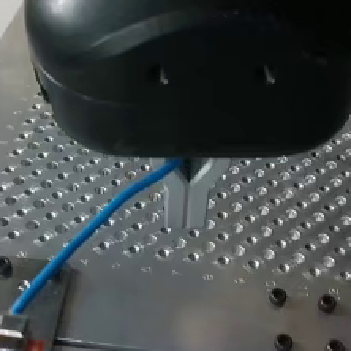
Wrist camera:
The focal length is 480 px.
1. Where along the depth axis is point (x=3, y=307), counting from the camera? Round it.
Close to 27cm.
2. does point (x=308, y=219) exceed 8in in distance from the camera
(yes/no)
yes
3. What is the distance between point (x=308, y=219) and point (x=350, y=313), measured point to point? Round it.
That's roughly 8cm.
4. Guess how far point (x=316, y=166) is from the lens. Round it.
Estimated at 40cm.
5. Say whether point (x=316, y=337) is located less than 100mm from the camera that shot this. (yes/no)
no
